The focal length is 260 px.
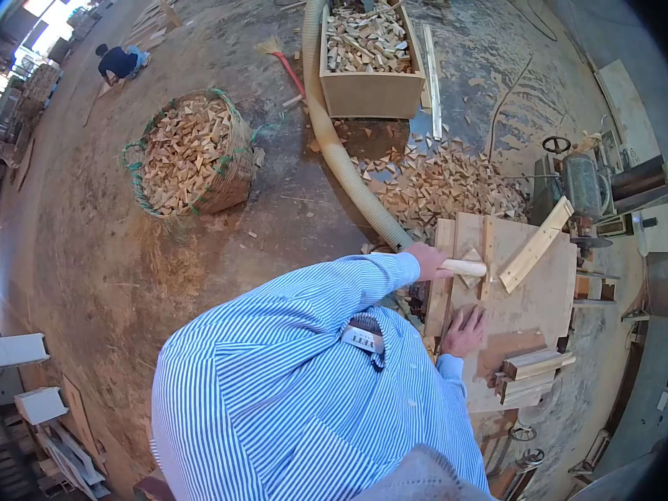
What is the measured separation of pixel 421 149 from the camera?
1520 millimetres

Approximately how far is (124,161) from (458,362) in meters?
1.876

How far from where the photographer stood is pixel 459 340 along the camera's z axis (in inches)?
23.42

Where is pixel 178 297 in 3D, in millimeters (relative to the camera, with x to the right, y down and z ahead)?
(-1140, 346, 1631)

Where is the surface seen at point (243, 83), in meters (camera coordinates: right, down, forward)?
(-0.719, -1.382, 1.692)

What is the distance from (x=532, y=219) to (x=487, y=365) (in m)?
1.042

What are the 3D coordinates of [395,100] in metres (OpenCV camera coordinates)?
(0.388, -0.911, 1.347)

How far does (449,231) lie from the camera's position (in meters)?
0.691

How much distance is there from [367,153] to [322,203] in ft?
1.405

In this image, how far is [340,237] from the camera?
1.540 meters

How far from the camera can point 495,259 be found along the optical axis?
0.652 m

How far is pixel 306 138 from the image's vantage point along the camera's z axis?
1628 millimetres

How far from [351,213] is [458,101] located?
48.17 inches

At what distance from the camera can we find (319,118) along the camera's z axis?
1.481 m

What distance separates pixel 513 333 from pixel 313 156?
147.5cm

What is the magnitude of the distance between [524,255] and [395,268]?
1.537 feet

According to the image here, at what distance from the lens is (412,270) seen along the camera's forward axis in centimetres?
58.4

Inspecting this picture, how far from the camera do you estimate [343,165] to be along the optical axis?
59.92 inches
